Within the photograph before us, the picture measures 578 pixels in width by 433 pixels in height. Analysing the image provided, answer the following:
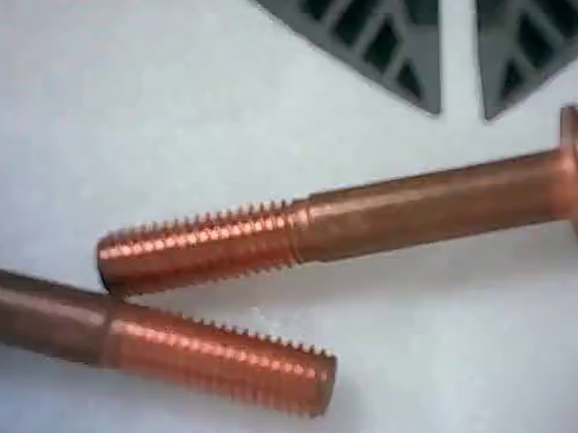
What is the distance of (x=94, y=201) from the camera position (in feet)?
0.558

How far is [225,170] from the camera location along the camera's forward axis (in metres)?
0.167

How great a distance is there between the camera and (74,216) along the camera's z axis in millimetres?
172

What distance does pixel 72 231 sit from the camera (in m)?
0.174
